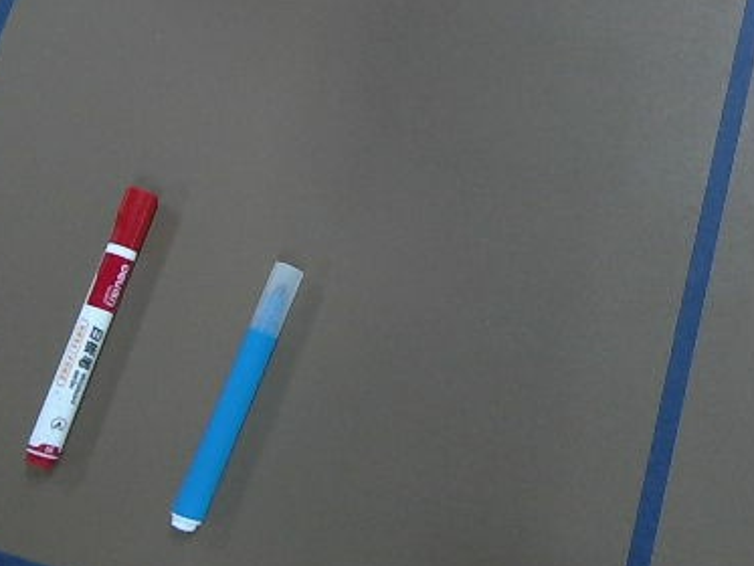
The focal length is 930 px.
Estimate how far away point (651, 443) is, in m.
0.43
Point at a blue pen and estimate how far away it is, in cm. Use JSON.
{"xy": [207, 472], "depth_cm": 43.7}
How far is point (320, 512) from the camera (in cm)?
43.6
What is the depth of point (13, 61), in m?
0.52
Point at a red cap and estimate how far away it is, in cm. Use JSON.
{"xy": [138, 205], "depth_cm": 47.4}
